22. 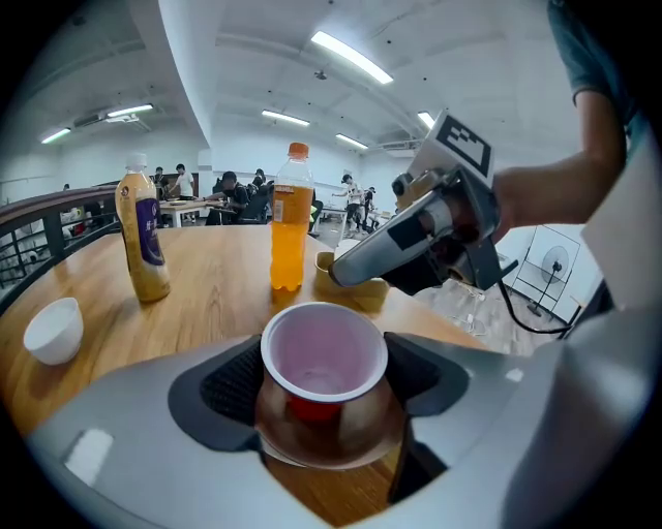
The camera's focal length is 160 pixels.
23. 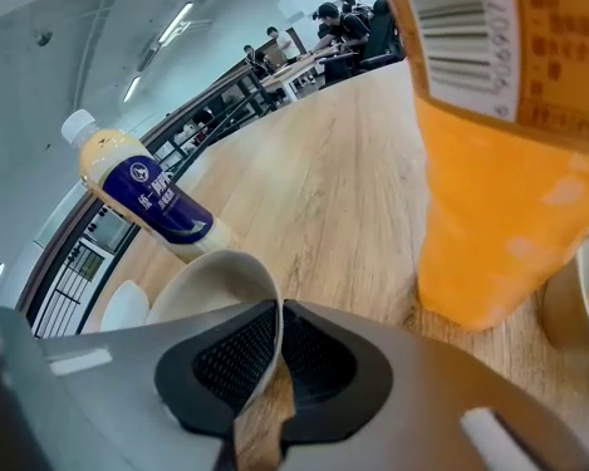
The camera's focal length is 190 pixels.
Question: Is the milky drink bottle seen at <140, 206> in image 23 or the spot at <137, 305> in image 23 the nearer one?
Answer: the milky drink bottle seen at <140, 206> in image 23

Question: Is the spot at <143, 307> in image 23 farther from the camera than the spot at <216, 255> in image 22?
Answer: no

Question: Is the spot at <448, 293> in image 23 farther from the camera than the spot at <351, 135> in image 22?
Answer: no

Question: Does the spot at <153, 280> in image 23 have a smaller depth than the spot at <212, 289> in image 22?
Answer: no

